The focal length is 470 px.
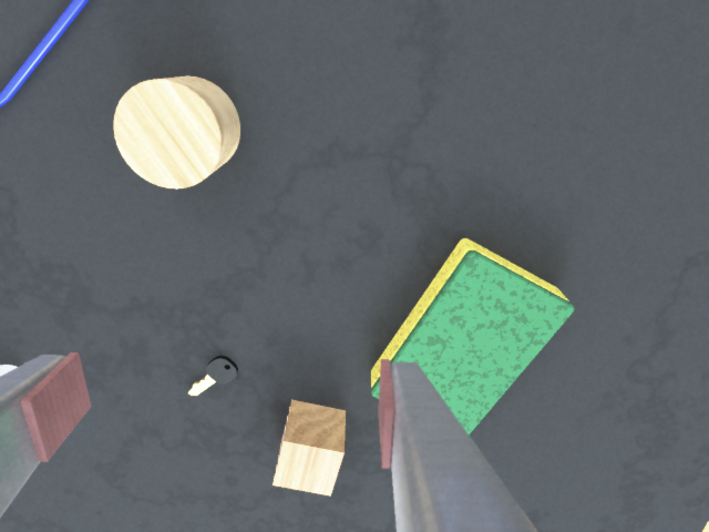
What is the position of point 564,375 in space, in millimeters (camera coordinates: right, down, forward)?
(136, 71, 305)

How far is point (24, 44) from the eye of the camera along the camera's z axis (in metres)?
0.229

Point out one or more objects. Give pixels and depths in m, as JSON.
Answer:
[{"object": "cylinder", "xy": [176, 130], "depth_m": 0.208}, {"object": "sponge", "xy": [476, 329], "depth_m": 0.264}, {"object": "key", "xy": [216, 374], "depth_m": 0.303}, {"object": "block", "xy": [311, 448], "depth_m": 0.283}]

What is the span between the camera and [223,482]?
13.65 inches

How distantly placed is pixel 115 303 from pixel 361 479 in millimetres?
210

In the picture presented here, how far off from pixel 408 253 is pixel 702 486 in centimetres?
28.9

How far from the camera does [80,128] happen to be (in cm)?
24.5

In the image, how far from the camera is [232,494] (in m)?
0.352

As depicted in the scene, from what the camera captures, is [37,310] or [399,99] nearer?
[399,99]

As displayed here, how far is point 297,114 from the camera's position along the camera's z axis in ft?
0.792

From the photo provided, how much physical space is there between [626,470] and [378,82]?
31.9 cm

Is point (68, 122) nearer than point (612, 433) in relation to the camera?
Yes

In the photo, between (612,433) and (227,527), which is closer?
(612,433)

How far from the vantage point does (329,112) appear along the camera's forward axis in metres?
0.241

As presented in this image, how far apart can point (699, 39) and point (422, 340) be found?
0.663 ft

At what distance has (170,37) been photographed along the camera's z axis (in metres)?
0.227

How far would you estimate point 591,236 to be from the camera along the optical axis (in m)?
0.267

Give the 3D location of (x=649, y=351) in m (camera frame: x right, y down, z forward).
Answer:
(0.187, 0.054, 0.297)
